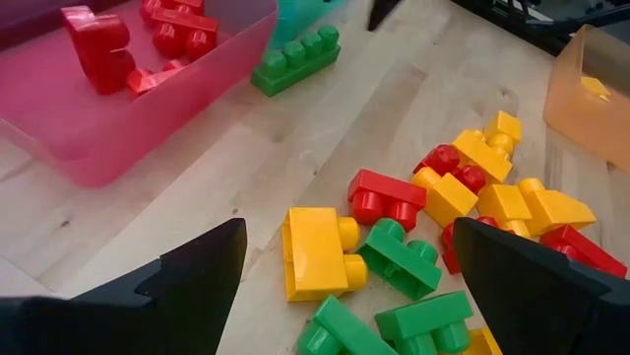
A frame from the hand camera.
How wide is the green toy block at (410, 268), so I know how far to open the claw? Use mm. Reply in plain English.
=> roughly 42mm
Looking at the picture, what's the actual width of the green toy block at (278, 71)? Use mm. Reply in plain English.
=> That'd be about 43mm.
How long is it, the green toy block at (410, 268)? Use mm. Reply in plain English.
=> close to 65mm
